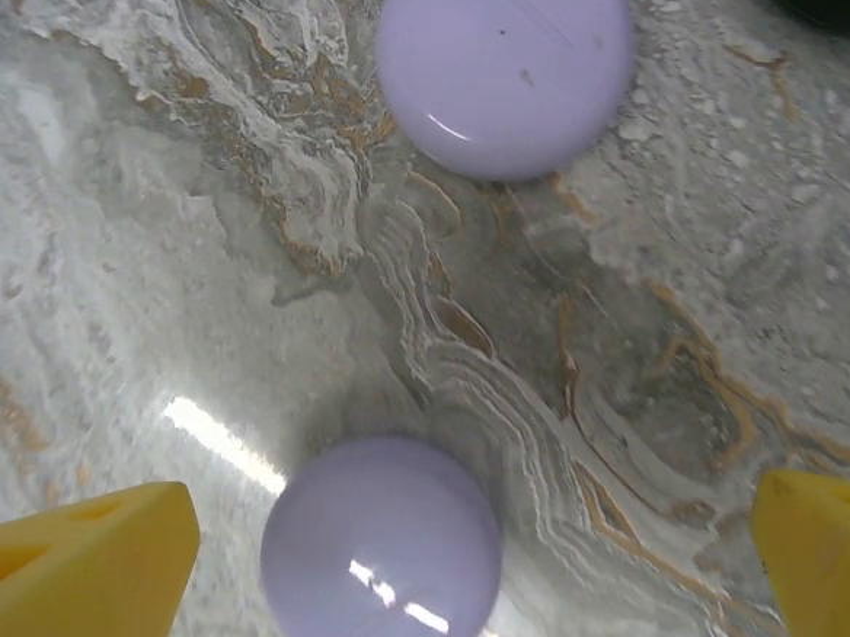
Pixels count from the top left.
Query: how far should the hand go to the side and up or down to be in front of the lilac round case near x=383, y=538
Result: Move 1.8cm to the left and 1.9cm down.
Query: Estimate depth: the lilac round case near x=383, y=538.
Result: That's 11.0cm.
